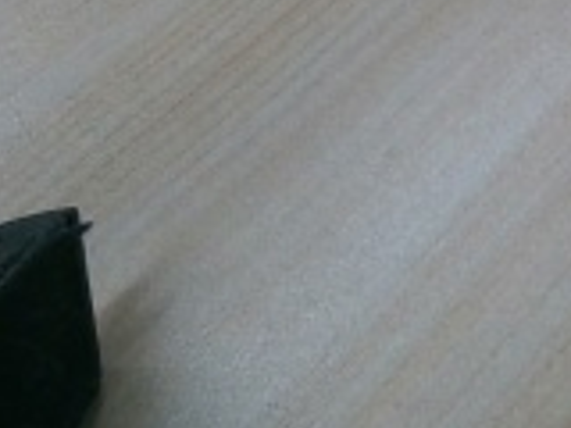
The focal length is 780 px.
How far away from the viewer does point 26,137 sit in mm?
119

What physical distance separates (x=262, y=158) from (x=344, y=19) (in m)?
0.027

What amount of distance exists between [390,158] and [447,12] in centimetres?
2.8

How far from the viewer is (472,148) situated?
0.359 feet

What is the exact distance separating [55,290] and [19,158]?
0.043 metres

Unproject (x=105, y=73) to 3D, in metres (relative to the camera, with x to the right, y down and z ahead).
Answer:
(-0.027, -0.022, 0.122)

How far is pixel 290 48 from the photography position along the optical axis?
0.394 feet

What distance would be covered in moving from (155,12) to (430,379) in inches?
2.81

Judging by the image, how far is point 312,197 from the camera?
0.110 metres

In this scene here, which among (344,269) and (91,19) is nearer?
(344,269)

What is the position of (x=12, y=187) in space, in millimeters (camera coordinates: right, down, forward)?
(-38, -4, 116)

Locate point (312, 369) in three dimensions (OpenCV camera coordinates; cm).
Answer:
(0.4, 2.0, 10.0)

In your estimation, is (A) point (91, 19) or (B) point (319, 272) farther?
(A) point (91, 19)

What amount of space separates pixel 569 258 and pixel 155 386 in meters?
0.056

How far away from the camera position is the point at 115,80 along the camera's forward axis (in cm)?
12.1

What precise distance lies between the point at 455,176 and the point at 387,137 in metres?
0.012

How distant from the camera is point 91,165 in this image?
0.116 meters

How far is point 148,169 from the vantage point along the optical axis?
114 mm

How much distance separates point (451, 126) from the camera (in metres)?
0.111

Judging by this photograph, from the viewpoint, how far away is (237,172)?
0.369 ft
